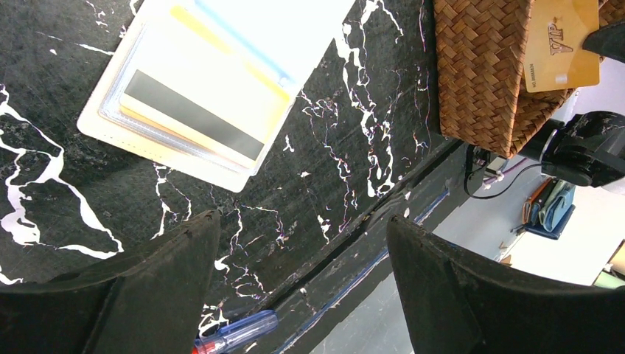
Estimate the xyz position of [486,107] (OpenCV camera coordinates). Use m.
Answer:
(0.168, -0.068, 0.295)

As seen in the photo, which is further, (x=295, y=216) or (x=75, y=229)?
(x=295, y=216)

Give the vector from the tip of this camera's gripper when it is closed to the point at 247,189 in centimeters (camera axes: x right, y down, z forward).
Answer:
(-4.1, -1.1, 8.3)

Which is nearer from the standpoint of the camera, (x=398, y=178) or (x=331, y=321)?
(x=398, y=178)

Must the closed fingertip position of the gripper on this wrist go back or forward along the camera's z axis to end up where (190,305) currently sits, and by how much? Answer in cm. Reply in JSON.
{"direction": "back", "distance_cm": 3.5}

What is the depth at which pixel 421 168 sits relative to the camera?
38.0 centimetres

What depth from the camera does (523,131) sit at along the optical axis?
1.124ft

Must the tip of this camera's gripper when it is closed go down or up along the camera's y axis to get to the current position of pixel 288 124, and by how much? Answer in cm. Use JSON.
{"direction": "up", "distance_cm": 5.8}

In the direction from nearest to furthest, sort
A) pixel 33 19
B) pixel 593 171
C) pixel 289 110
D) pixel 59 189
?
pixel 33 19 < pixel 59 189 < pixel 289 110 < pixel 593 171

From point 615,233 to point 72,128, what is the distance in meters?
3.001

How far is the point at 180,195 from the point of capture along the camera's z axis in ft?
0.662

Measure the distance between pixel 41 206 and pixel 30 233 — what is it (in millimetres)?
16

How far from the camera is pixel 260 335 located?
0.295 meters

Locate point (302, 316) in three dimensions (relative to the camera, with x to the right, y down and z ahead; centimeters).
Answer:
(-0.5, 15.5, 36.0)

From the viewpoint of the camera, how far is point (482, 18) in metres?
0.243

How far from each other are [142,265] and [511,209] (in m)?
0.811

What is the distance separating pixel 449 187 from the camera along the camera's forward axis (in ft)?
1.485

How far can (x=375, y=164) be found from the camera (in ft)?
1.041

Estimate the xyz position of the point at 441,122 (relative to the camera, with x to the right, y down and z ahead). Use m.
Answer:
(0.150, -0.064, 0.352)

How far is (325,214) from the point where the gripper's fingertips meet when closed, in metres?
0.156

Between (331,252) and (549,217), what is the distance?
2.221 feet

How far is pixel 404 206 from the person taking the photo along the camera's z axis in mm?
396

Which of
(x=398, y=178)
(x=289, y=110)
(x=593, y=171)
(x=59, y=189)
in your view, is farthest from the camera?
(x=593, y=171)

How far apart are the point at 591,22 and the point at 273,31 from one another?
257mm

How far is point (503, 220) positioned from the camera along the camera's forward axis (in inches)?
27.96

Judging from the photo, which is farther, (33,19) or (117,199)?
(117,199)

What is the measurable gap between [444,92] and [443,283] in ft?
0.915
